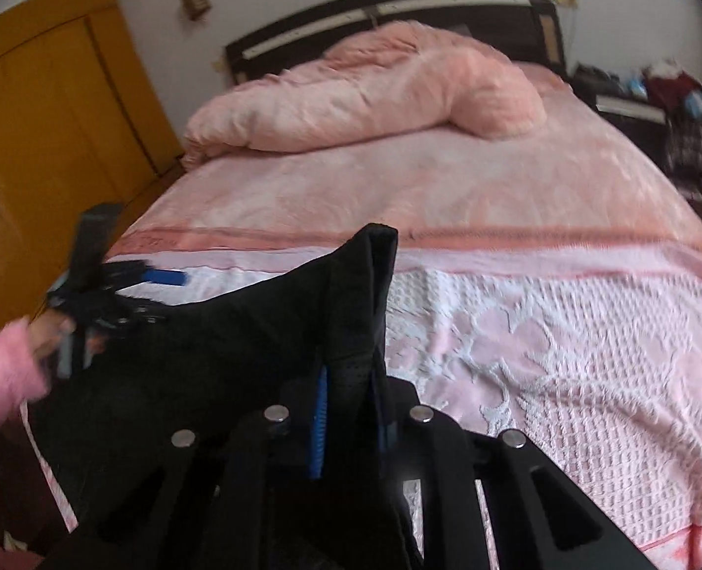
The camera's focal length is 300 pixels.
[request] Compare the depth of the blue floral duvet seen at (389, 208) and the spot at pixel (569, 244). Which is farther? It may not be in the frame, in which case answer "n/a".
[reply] n/a
[request] Distance of the wide bed seen at (518, 190) from camera < 20 centimetres? It may not be in the frame, in which case answer "n/a".
[reply] no
[request] Find the depth of the peach duvet seen at (371, 91). Give it in centimeters. It may not be in the frame, in which case answer "n/a".
[reply] 68.8 centimetres
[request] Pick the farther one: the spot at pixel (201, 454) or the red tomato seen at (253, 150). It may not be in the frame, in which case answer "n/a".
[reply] n/a
[request] Locate a pink bedspread with one point. It may not be in the frame, in which case answer "n/a".
[reply] (568, 333)
